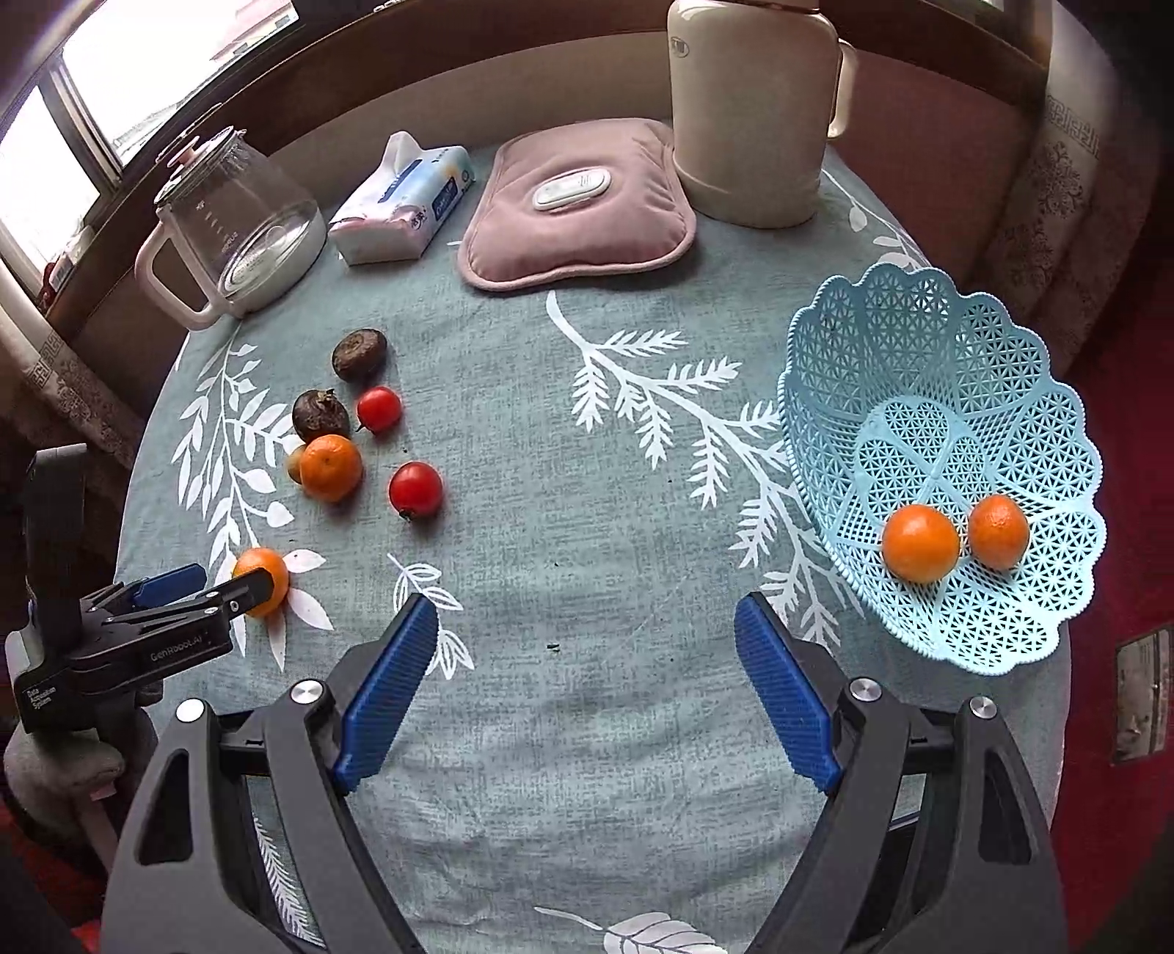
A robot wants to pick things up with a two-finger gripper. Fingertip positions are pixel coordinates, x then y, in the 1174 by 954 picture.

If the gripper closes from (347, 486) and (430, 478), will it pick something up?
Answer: No

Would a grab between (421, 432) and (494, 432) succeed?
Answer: No

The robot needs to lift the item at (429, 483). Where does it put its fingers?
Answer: [[395, 534], [449, 456]]

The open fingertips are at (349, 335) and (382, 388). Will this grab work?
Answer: Yes

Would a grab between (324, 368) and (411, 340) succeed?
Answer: Yes

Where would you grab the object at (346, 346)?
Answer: [[332, 390], [396, 329]]

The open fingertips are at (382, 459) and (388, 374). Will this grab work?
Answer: Yes

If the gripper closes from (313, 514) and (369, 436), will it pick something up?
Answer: Yes

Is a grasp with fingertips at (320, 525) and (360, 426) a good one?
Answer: Yes

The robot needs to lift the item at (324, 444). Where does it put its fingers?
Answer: [[305, 515], [375, 432]]

